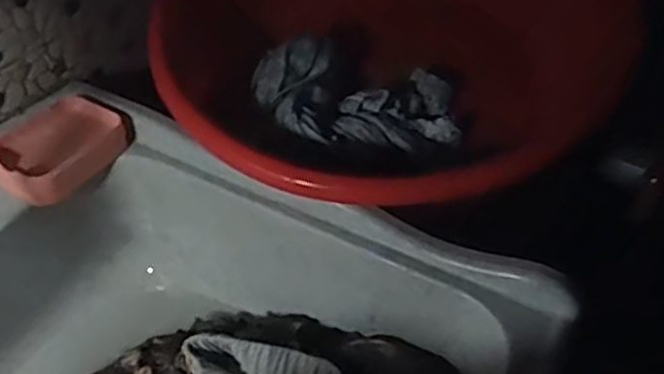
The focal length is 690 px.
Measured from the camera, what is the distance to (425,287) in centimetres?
60.2

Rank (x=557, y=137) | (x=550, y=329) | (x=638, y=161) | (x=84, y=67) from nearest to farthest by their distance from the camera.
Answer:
(x=550, y=329) < (x=84, y=67) < (x=638, y=161) < (x=557, y=137)

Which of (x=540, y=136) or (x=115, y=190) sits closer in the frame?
(x=115, y=190)

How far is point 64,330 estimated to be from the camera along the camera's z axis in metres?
0.707

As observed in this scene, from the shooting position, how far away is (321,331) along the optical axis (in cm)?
68.0

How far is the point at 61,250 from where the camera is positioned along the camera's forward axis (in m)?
0.708

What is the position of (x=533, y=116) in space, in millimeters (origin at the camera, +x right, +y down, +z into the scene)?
(312, -110, 1075)

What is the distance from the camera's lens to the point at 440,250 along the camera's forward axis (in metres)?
0.603

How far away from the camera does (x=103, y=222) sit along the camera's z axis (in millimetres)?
719

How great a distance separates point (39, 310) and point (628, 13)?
0.720 metres

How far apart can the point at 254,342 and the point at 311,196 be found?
0.455 feet

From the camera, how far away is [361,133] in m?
0.757

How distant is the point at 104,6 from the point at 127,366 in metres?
0.387

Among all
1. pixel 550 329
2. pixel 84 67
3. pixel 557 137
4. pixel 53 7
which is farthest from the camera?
pixel 557 137

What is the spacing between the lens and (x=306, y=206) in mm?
634

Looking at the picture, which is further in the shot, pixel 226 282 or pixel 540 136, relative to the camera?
pixel 540 136

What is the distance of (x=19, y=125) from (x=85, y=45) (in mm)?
124

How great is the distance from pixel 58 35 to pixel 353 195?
358 millimetres

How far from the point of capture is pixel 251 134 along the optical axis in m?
0.758

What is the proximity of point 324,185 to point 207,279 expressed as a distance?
0.655ft

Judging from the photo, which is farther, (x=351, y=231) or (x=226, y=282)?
(x=226, y=282)

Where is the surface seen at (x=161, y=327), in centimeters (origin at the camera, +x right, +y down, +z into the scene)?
(-18.6, 15.2, 74.1)

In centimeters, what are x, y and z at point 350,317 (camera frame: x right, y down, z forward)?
(1.8, 12.7, 67.3)
